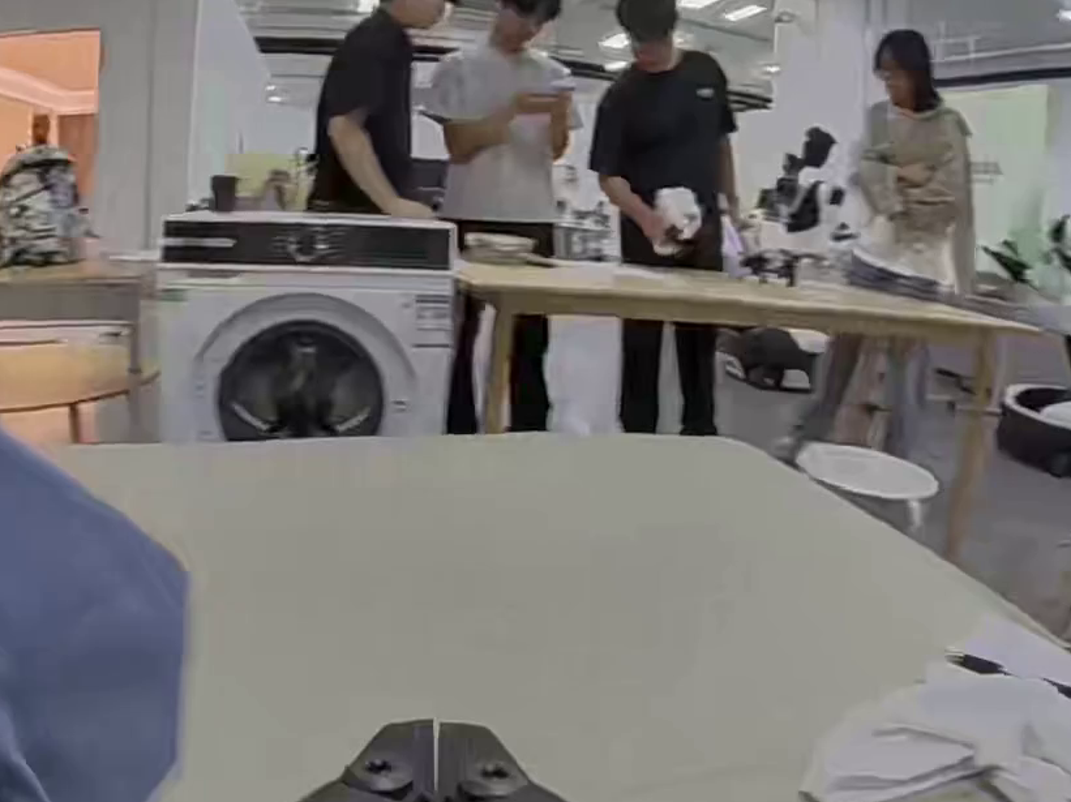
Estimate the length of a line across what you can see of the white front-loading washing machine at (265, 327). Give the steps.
Physical size ≈ 59.2 cm
Opposite edges: (155, 326), (453, 330)
Size in pixels = √((453 − 155)² + (330 − 326)²) = 298 px
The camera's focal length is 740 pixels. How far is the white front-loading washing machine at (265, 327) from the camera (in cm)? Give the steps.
Depth = focal length × physical size ÷ size in pixels = 740 × 59.2 ÷ 298 = 147.0 cm
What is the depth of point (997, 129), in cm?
370.4
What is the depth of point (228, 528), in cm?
70.1
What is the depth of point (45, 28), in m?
5.290
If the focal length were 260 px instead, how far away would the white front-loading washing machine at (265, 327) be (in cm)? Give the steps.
Depth = focal length × physical size ÷ size in pixels = 260 × 59.2 ÷ 298 = 51.7 cm
